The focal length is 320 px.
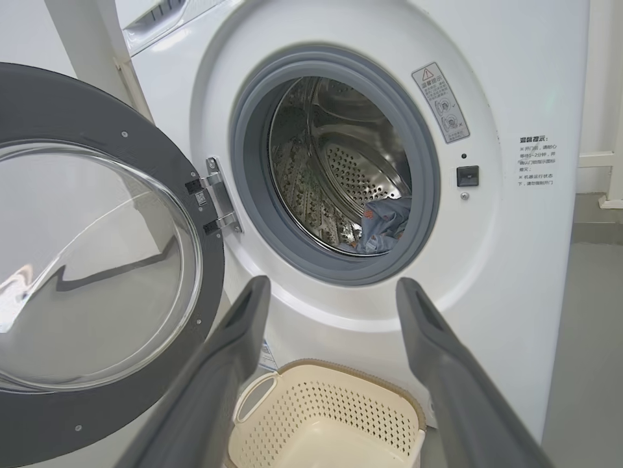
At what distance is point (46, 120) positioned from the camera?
0.388 m

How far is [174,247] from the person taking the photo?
0.525 meters

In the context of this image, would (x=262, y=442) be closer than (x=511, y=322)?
No

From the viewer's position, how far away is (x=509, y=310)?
0.355m

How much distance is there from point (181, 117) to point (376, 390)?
0.533m

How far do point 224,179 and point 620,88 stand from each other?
3.354ft

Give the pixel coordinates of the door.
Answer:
[39, 104]

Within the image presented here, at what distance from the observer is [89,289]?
0.447 metres

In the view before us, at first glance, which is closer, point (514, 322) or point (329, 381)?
point (514, 322)

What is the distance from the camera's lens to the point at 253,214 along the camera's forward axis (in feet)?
1.795

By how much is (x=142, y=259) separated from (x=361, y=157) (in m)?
0.496

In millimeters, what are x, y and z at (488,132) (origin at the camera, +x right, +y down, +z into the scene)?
(173, -98, 302)

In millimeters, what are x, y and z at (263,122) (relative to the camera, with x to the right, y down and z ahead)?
(-74, -174, 502)

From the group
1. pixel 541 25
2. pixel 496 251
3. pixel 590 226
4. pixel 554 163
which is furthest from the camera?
pixel 590 226

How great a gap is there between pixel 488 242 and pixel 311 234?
1.065 ft

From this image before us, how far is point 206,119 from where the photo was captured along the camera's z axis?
502 millimetres

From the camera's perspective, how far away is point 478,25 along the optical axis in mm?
257

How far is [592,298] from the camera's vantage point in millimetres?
707
